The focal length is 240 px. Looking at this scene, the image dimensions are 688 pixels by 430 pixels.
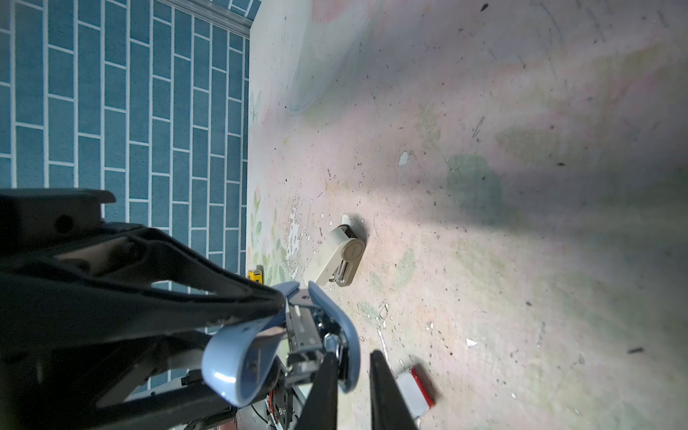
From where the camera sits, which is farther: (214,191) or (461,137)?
(214,191)

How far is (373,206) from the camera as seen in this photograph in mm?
237

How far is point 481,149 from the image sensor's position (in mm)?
154

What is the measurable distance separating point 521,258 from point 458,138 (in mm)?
82

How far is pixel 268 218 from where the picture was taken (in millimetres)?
505

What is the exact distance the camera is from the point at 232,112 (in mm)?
685

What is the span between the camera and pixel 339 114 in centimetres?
28.7

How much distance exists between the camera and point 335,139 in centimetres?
29.4

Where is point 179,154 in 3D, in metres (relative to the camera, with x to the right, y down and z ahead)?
(-0.435, -0.168, 0.617)

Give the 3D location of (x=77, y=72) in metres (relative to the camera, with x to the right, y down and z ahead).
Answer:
(-0.570, -0.299, 0.508)

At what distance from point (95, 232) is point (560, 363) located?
0.217 metres

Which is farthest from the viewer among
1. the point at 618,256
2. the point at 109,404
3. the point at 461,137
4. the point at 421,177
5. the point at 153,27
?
the point at 153,27

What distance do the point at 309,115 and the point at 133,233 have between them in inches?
11.77

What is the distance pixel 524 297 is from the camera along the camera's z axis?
135 mm

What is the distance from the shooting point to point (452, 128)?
0.558ft

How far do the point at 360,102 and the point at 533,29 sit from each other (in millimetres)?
153

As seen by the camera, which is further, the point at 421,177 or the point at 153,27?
the point at 153,27
